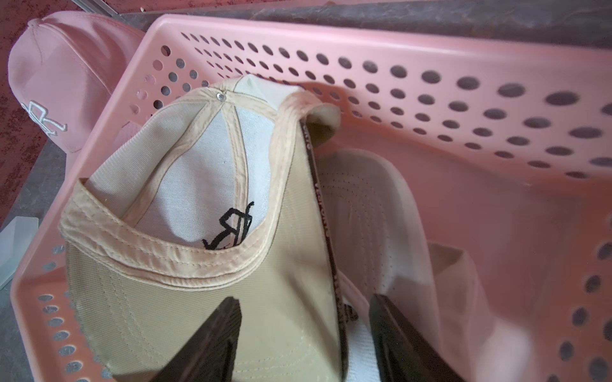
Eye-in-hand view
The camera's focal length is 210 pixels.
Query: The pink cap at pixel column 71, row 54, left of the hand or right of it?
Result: left
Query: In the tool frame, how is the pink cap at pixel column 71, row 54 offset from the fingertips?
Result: left: 272 millimetres / up: 105 millimetres / forward: 222 millimetres
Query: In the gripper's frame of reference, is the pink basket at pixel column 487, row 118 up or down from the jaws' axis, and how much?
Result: up: 69 millimetres
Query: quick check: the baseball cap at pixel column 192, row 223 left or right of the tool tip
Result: left
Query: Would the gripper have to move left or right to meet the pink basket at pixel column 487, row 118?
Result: right
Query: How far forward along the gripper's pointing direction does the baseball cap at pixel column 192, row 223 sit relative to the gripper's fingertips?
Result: around 87 millimetres
